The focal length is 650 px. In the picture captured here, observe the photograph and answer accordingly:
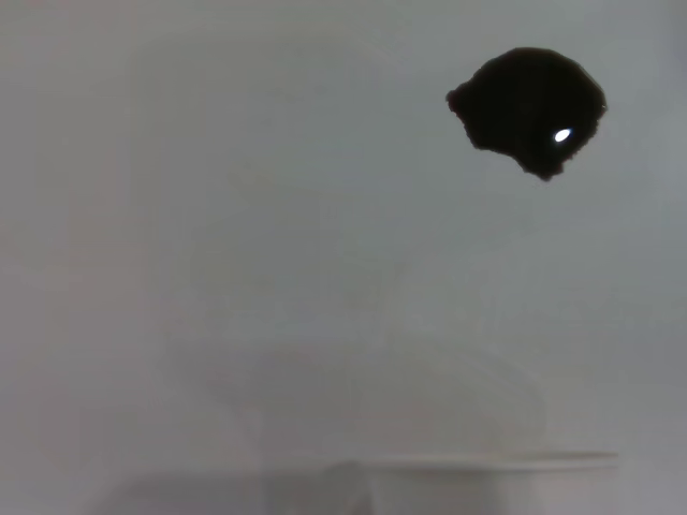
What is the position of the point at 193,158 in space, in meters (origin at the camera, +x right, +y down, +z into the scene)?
(-0.066, -0.047, 0.303)

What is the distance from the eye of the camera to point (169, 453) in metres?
0.257

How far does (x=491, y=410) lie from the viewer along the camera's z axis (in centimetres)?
25.1

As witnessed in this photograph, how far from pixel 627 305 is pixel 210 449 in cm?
17.3

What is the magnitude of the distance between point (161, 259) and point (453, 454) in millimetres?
146

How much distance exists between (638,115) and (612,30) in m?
0.046

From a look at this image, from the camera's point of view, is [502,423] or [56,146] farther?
[56,146]

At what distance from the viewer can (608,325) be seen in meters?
0.258

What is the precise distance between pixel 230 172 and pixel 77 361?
0.104 m

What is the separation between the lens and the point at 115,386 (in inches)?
10.58

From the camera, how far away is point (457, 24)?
0.316 metres

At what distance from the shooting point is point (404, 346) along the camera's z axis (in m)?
0.262

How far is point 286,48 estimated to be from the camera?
320 mm

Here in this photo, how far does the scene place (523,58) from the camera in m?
0.306

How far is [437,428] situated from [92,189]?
7.32 inches

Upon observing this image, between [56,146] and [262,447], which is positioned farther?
[56,146]

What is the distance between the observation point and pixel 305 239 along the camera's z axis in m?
0.283

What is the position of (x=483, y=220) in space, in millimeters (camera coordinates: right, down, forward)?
(63, -17, 278)

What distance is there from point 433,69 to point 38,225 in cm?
19.5

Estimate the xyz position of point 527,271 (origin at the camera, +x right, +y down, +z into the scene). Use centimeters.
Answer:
(7.8, 0.5, 26.8)
